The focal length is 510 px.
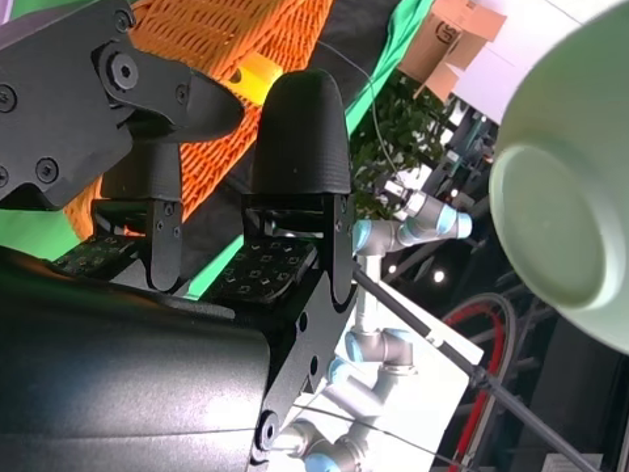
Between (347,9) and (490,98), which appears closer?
(347,9)

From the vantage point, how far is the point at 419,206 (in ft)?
4.478

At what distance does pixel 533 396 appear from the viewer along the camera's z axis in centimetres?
357.0

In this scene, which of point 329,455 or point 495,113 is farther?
point 495,113

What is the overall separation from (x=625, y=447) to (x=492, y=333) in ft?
6.015

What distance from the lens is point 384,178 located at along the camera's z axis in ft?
4.502

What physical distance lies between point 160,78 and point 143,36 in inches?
8.77

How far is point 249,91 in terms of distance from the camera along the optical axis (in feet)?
1.455

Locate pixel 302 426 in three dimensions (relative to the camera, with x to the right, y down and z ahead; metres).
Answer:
(-0.044, 0.644, 1.747)

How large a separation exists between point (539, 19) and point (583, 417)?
2.266 meters

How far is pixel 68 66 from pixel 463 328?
4969 millimetres

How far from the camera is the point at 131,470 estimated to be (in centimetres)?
7.9

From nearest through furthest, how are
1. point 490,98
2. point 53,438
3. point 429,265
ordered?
point 53,438
point 490,98
point 429,265

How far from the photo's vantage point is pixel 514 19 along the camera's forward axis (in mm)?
2404

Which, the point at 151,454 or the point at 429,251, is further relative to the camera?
the point at 429,251

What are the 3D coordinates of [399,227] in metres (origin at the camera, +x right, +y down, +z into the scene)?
(0.272, -0.029, 1.678)

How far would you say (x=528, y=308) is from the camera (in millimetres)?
4252

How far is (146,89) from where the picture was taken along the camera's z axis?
4.29 inches

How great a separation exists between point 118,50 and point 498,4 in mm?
2664

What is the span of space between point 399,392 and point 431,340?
89.0cm

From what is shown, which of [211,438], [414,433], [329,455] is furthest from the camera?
[414,433]

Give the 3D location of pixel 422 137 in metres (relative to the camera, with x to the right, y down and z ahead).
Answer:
(0.989, -0.914, 4.726)

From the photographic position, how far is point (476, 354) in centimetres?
210.7
